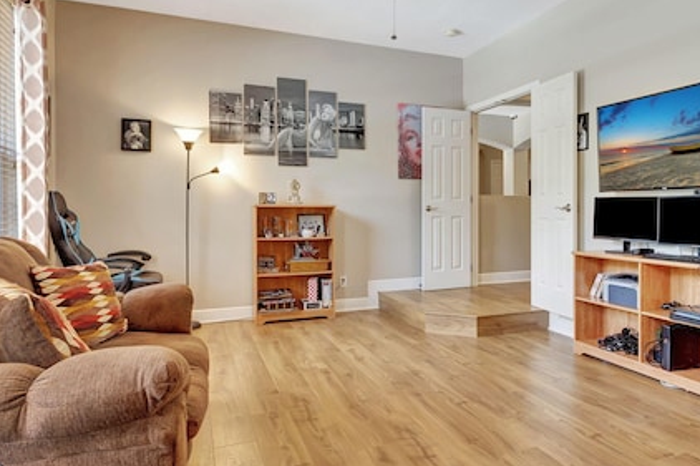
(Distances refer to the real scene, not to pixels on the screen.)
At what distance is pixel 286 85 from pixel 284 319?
2390 mm

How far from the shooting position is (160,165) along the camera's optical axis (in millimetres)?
4951

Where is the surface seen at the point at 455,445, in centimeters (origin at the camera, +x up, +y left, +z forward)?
(-100, -50, 233)

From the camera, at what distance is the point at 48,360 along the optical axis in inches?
59.4

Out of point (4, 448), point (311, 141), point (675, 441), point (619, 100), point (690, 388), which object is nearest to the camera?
point (4, 448)

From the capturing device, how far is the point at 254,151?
5.18 meters

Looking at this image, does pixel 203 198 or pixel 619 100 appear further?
pixel 203 198

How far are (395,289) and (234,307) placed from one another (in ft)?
5.64

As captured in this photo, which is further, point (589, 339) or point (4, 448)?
point (589, 339)

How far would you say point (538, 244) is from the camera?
4.42 metres

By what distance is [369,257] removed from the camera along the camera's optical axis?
557 cm

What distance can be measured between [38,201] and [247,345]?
185 centimetres

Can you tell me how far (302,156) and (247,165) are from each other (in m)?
0.56

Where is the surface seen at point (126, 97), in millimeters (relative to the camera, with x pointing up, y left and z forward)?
(1266, 2025, 4843)

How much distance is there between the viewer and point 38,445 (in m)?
1.27

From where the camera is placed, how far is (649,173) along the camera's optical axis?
3.25 metres

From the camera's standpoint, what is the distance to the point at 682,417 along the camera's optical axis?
8.14 feet

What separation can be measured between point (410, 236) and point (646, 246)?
8.92 ft

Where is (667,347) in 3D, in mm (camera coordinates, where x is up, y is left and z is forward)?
(-717, -1989, 2909)

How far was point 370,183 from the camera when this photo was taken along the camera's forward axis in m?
5.56

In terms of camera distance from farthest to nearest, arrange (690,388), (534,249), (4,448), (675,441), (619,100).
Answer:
(534,249)
(619,100)
(690,388)
(675,441)
(4,448)

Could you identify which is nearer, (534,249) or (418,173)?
(534,249)

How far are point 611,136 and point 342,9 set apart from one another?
8.53ft
